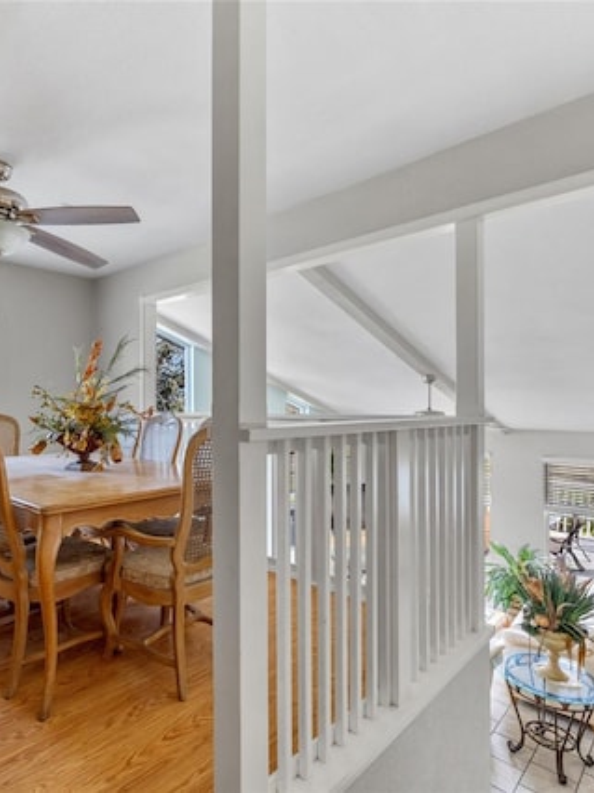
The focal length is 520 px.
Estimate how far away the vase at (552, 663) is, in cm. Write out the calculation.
Edge pixels: (555, 631), (552, 681)
Physical size ~ 31.5 cm
Apparent size = sqrt((555 - 552)**2 + (681 - 631)**2) = 50 px
Depth = focal length * physical size / apparent size = 520 * 31.5 / 50 = 327.6 cm
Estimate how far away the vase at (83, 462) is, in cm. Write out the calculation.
Edge pixels: (65, 466), (106, 463)
Physical size ~ 22.3 cm
Apparent size = sqrt((106 - 65)**2 + (466 - 463)**2) = 41 px
Depth = focal length * physical size / apparent size = 520 * 22.3 / 41 = 282.8 cm
